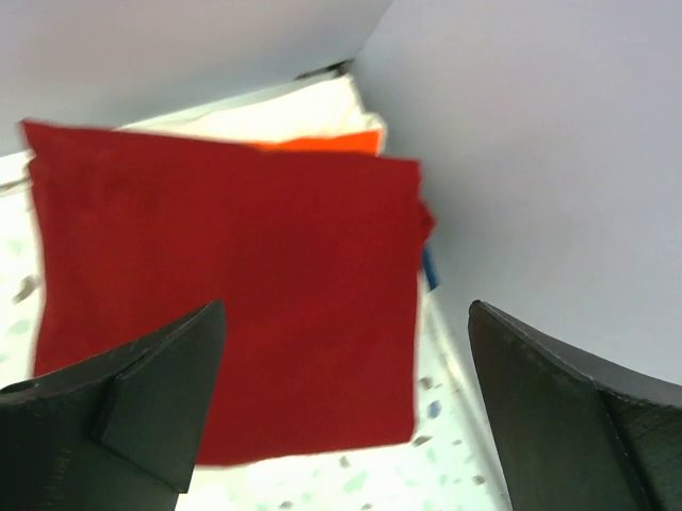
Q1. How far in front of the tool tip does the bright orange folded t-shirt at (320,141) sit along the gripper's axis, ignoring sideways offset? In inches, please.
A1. About 7.5 in along the axis.

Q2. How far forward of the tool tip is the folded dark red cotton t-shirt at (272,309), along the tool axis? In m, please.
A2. About 0.077 m, forward only.

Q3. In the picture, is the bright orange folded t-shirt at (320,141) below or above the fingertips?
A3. The bright orange folded t-shirt at (320,141) appears above the fingertips in the picture.

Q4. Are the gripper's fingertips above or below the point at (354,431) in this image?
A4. The gripper's fingertips appear above the point at (354,431) in the image.

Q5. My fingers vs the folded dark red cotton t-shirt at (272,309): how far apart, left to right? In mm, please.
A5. Should be 52 mm left.

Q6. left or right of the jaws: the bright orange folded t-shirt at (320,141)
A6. Left, I think.

